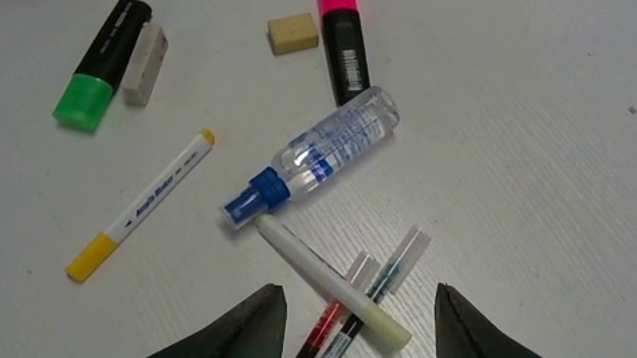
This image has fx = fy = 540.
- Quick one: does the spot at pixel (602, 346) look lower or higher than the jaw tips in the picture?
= Lower
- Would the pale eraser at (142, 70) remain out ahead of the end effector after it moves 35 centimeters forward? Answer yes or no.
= No
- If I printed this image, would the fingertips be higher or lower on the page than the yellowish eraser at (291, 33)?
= Lower
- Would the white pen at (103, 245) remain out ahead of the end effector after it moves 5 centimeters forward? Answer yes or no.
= Yes
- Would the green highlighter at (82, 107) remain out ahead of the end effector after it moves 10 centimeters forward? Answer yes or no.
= Yes
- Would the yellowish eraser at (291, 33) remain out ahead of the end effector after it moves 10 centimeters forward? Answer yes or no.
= Yes
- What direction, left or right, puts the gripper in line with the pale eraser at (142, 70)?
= left
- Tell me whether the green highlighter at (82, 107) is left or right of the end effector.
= left
